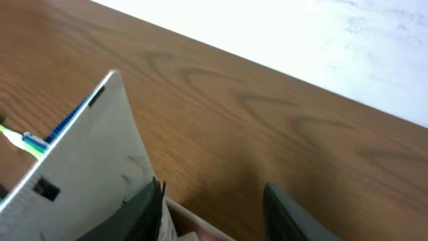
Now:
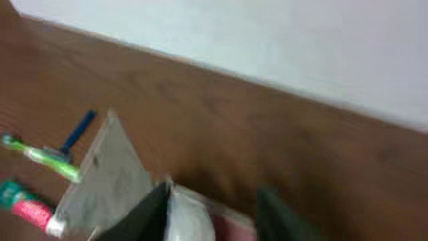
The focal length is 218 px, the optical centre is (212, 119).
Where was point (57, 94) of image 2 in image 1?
[61, 68]
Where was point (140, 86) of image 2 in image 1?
[159, 69]
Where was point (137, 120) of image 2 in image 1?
[152, 109]
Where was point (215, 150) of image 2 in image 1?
[249, 159]
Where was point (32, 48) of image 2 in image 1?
[42, 16]
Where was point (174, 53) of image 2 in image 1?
[203, 35]
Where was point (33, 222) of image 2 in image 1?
out of view
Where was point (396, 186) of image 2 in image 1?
out of view
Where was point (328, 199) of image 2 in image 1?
out of view
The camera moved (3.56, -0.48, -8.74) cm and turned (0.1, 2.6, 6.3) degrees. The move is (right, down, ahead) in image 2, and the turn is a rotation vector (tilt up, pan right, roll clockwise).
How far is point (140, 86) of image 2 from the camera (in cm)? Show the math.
In image 1: (159, 69)
Lens distortion: small
Corrected for the turn = (159, 69) rotated by (-0.1, -2.6, -6.3) degrees = (143, 76)
Parallax in y = 76 - 86 = -10 px
Pixels from centre = 76 - 119 = -43 px
Depth = (focal length × move down - pixels from centre × move ahead) / parallax = (218 × (-0.48) - (-43) × (-8.74)) / (-10) = (-104.64 - 375.82) / (-10) = -480.46 / (-10) = 48.0 cm
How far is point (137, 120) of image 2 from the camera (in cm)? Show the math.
In image 1: (152, 109)
Lens distortion: small
Corrected for the turn = (152, 109) rotated by (-0.1, -2.6, -6.3) degrees = (141, 117)
Parallax in x = 141 - 137 = 4 px, too small to triangulate
Depth by eye ≈ 41.8 cm
